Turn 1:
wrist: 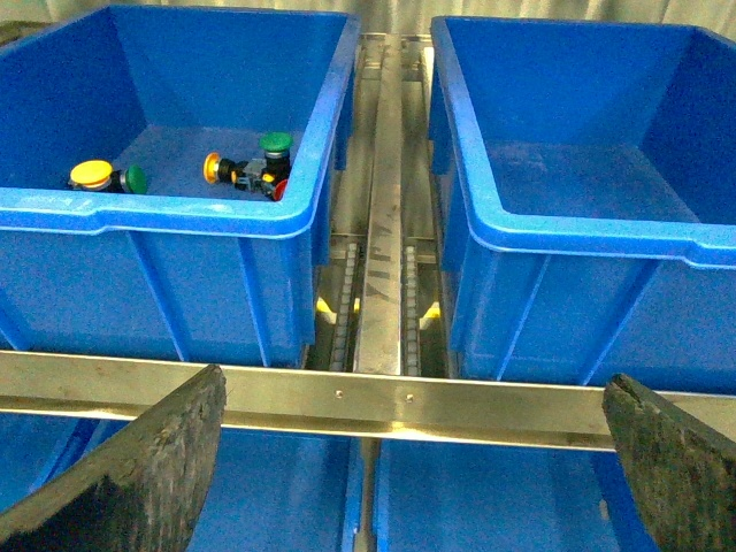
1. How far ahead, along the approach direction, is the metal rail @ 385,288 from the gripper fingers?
around 28.5 cm
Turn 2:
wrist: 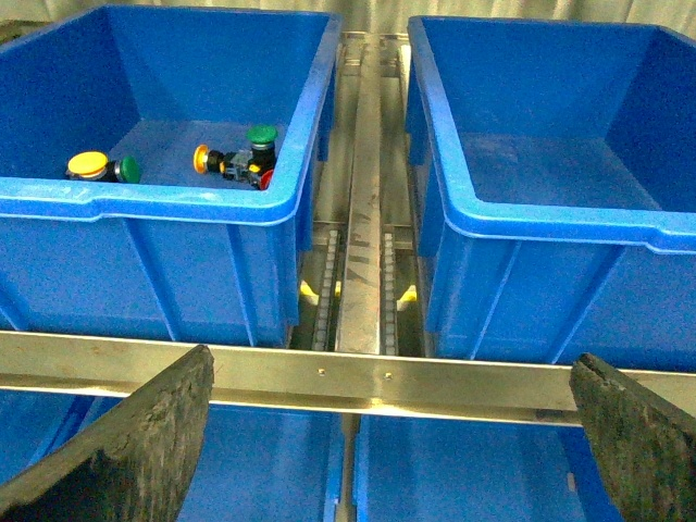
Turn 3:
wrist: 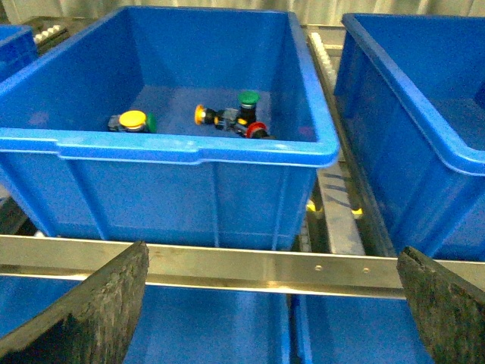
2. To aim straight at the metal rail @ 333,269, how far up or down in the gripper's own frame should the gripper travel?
down: 18.3 cm
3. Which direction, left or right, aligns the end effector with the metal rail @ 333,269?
right
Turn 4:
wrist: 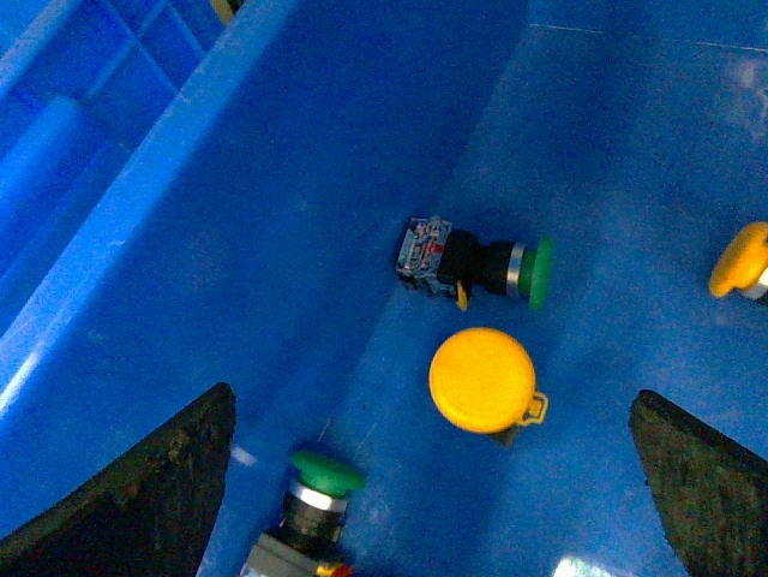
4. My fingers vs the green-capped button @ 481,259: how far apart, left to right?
right: 4.1 cm
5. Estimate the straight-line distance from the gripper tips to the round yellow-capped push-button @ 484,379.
around 10.1 cm
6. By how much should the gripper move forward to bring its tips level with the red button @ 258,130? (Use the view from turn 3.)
around 42.6 cm
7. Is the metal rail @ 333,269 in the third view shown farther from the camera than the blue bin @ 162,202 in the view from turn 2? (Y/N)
Y
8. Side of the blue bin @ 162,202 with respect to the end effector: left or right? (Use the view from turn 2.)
left
